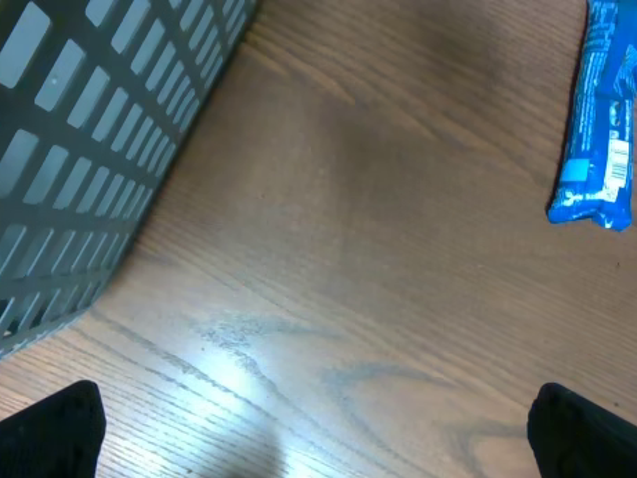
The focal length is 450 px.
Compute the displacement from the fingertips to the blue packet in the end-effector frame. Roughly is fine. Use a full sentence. The TCP reaches the blue packet after a tool-frame translation of 249 millimetres right, 80 millimetres up and 330 millimetres forward.
